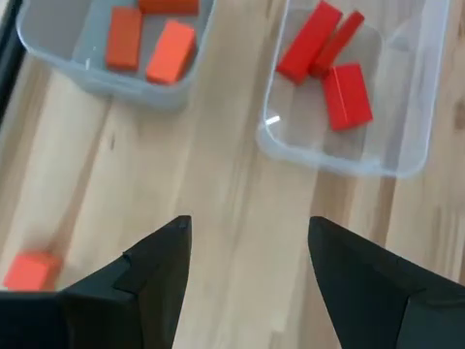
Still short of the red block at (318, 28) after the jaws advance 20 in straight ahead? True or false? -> False
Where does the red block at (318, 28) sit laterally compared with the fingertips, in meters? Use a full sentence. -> Lining my fingers up with the red block at (318, 28) takes a sideways move of 0.085 m to the right.
